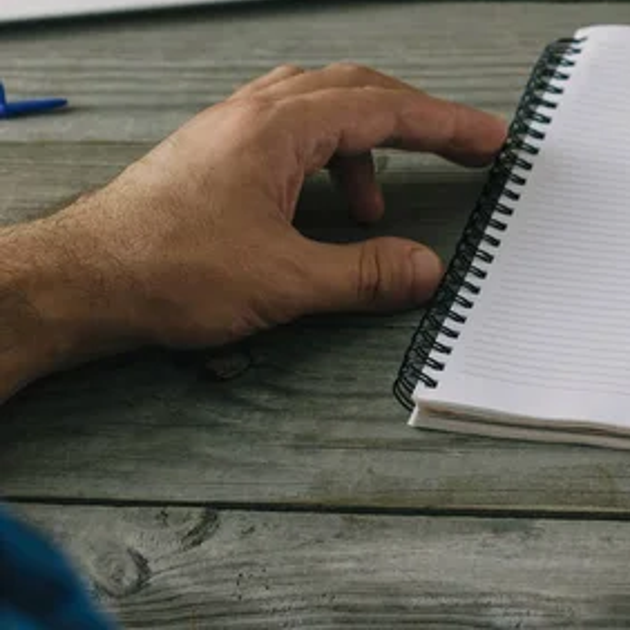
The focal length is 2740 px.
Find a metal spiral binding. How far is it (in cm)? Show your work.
Location: (485, 222)
Endpoints: (405, 405), (570, 39)
Span in the image = √((570 − 405)² + (405 − 39)²) = 401 px
Physical span ≈ 13.6 cm
Depth = focal length × physical span / span in the image = 2740 × 13.6 / 401 = 92.9 cm
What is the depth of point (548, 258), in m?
0.914
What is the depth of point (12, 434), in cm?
88.5
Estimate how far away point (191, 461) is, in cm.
87.2
